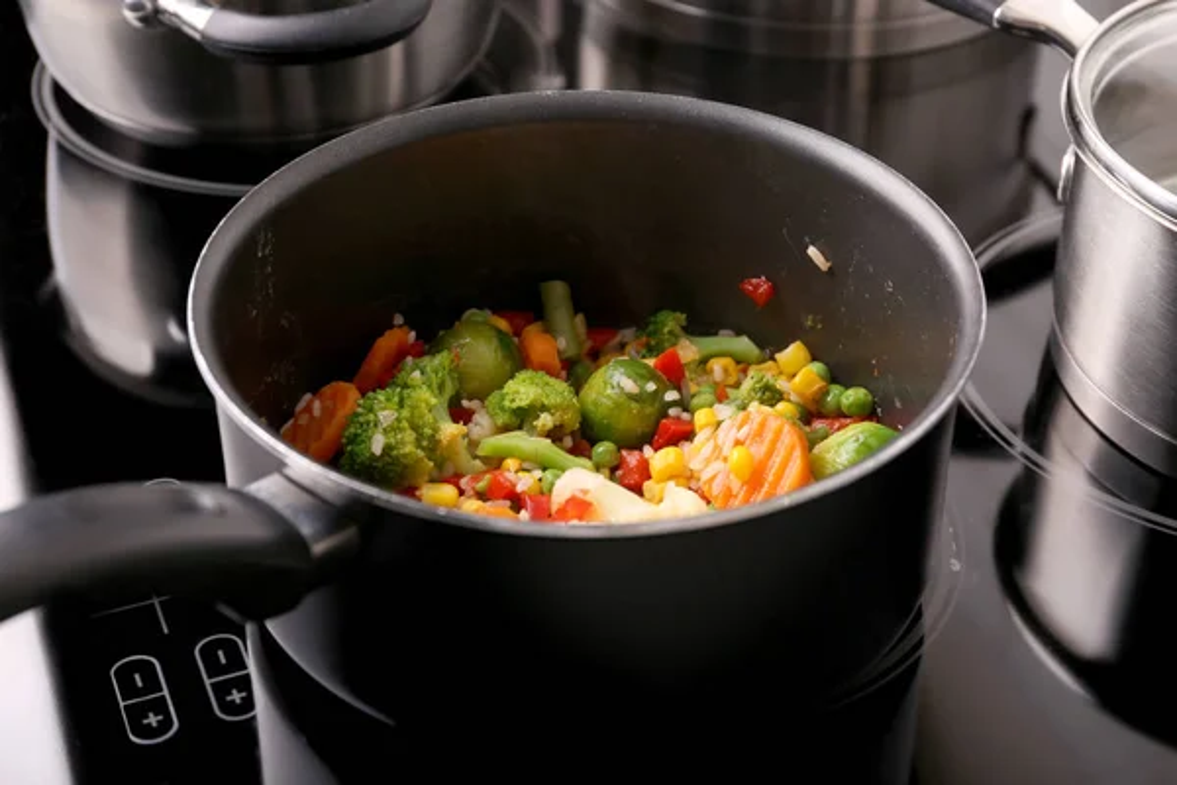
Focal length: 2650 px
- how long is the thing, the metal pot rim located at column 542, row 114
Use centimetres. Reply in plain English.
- The real-world length of the metal pot rim located at column 542, row 114 comes to approximately 20 centimetres.
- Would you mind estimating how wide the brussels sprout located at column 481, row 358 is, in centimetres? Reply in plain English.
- To grasp the brussels sprout located at column 481, row 358, the gripper must open about 2 centimetres.
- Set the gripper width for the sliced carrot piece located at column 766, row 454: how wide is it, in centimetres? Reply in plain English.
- A gripper closing on the sliced carrot piece located at column 766, row 454 needs an opening of about 3 centimetres.
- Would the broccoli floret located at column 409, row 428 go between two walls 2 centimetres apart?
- No.
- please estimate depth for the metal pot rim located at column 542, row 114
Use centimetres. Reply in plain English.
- The camera is separated from the metal pot rim located at column 542, row 114 by 72 centimetres.
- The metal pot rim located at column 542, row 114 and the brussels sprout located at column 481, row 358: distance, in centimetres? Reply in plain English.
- A string stretched from the metal pot rim located at column 542, row 114 to the brussels sprout located at column 481, row 358 would measure 7 centimetres.
